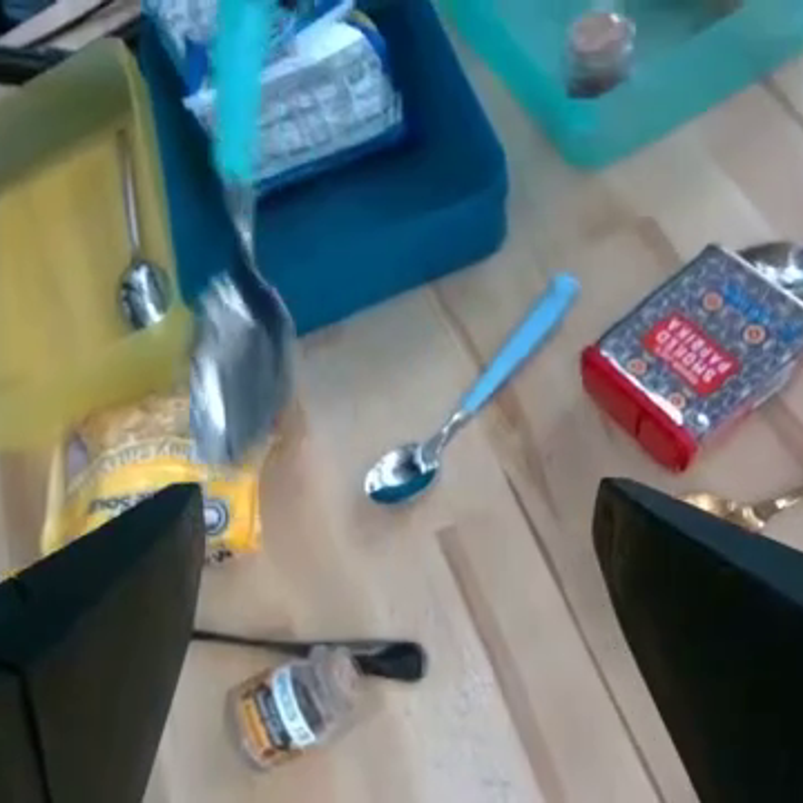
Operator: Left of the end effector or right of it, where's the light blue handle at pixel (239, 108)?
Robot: left
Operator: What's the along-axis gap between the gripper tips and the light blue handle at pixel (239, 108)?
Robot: roughly 120 millimeters
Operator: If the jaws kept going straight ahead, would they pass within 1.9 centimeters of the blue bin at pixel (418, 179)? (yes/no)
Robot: no
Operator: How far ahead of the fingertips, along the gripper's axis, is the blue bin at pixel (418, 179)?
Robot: roughly 374 millimeters
